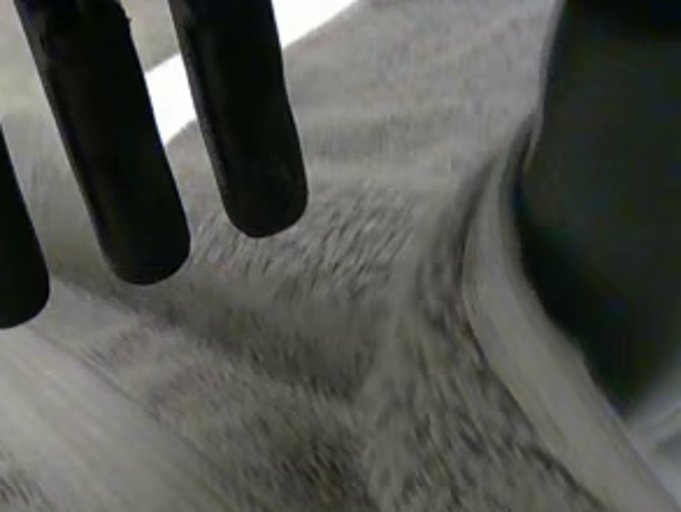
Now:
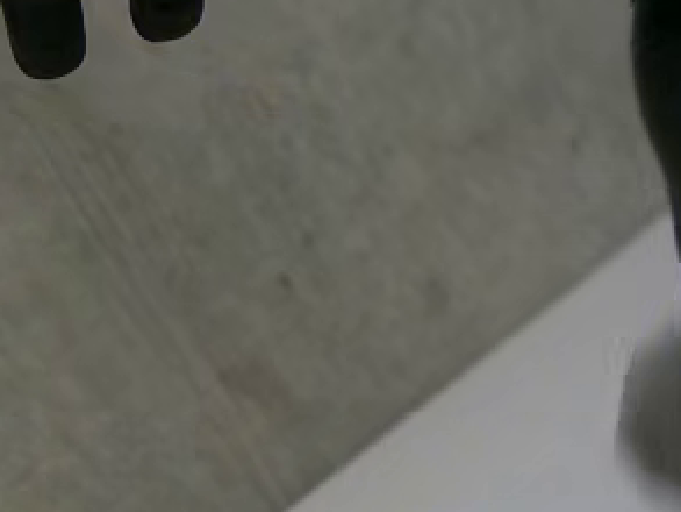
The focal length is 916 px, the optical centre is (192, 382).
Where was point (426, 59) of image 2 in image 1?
out of view
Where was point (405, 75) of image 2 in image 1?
out of view
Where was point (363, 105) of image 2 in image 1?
out of view
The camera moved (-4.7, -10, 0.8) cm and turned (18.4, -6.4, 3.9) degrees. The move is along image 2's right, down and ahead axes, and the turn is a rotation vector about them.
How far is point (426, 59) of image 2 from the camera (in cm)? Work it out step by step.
In image 1: out of view, so can't triangulate
Depth ≈ 76.6 cm
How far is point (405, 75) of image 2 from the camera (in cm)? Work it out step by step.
In image 1: out of view, so can't triangulate
Depth ≈ 75.9 cm
